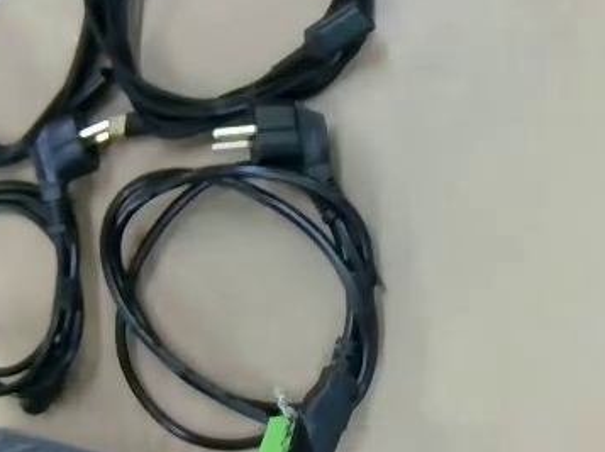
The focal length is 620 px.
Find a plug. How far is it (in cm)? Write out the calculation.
Location: (283, 136)
Edges: (270, 164), (285, 105)
Size in the image = √((285 - 270)² + (164 - 105)²) = 61 px
Actual size ≈ 2.8 cm
Distance from the camera = focal length × actual size / size in the image = 620 × 2.8 / 61 = 28.5 cm
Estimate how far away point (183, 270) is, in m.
0.33
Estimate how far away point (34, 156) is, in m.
0.30
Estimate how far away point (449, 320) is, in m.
0.30
